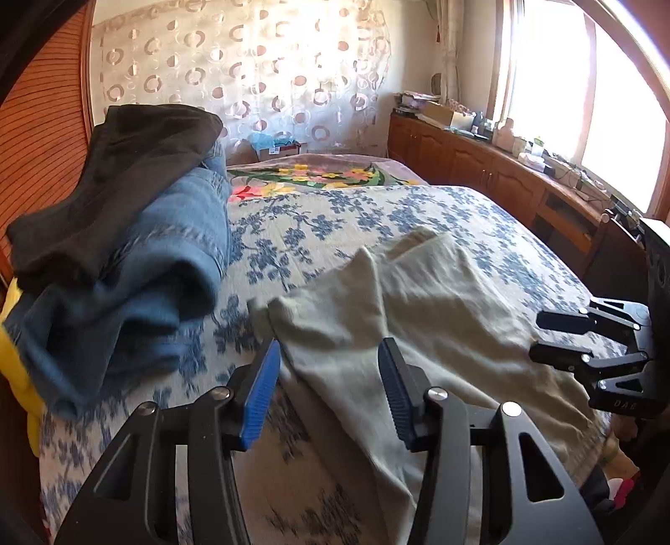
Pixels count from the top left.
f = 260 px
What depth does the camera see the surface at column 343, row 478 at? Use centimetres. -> 11.5
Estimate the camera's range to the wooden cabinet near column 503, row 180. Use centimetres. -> 114.9
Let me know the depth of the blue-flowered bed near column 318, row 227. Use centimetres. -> 29.6
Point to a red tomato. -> Can't see any red tomato.
